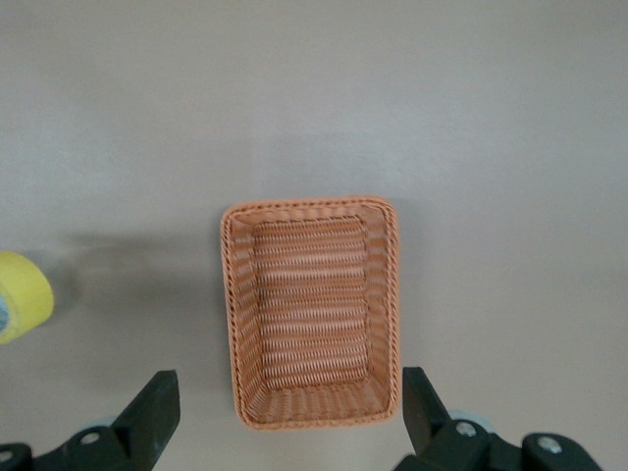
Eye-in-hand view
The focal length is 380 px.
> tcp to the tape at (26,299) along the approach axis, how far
Around 292 mm forward.
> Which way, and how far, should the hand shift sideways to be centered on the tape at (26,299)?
My estimate is 338 mm to the left.
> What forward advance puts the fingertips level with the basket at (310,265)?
Still 421 mm.
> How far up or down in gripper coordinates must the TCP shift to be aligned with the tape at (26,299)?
The gripper should go 50 mm down.
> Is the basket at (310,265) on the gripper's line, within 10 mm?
No
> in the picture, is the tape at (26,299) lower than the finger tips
No.
